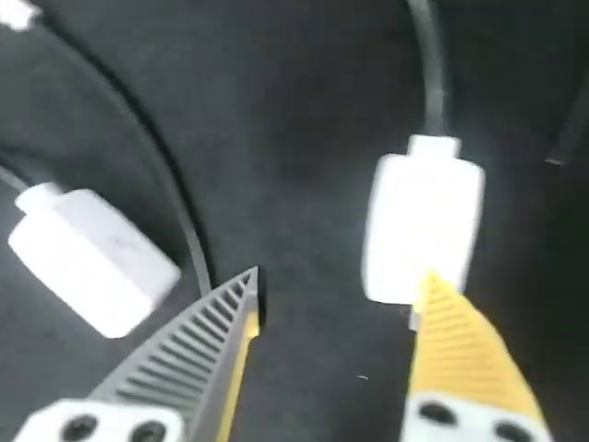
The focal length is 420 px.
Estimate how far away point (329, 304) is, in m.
0.163
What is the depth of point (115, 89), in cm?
14.0
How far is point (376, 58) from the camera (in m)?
0.134
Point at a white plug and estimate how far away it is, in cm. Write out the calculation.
Pixel: (76, 243)
Edge pixels: (23, 193), (150, 311)
Size in the image = sqrt((150 - 23)^2 + (311 - 193)^2) = 173 px
Actual size: about 5.6 cm
Distance from the camera = focal length * actual size / size in the image = 420 * 5.6 / 173 = 13.6 cm
